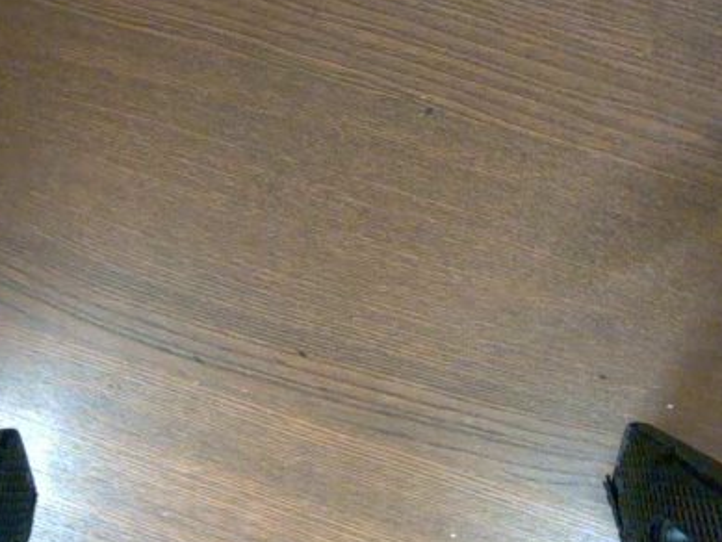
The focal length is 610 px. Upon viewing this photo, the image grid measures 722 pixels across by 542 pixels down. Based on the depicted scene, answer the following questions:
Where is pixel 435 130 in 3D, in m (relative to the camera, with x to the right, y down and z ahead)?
(0.037, -0.071, 0.303)

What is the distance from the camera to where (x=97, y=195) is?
0.319 metres

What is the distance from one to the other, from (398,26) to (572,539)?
281 mm

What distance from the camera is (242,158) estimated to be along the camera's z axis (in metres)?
0.311

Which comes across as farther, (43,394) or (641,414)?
(43,394)

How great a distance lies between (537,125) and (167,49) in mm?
193

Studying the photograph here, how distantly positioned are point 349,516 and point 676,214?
0.231m

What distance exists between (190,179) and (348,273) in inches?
3.84

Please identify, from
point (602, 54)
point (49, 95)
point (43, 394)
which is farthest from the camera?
point (43, 394)

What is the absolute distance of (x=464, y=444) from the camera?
325mm

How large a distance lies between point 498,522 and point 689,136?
220 mm

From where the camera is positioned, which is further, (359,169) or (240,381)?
(240,381)

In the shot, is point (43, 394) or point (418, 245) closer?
point (418, 245)

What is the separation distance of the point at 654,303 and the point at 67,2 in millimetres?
341

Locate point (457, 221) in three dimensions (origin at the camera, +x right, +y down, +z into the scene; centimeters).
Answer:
(4.9, -2.5, 30.9)

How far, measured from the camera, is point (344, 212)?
31.2cm

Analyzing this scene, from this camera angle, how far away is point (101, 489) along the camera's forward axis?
344 mm

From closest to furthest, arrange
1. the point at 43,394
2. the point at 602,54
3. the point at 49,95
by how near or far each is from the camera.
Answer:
the point at 602,54 < the point at 49,95 < the point at 43,394

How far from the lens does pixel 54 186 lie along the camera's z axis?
0.320 m

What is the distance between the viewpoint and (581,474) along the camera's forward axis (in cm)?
32.3

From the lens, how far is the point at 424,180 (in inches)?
12.08

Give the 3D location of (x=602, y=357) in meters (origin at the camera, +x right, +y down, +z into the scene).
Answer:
(0.122, 0.043, 0.314)

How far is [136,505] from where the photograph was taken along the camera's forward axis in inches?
13.53
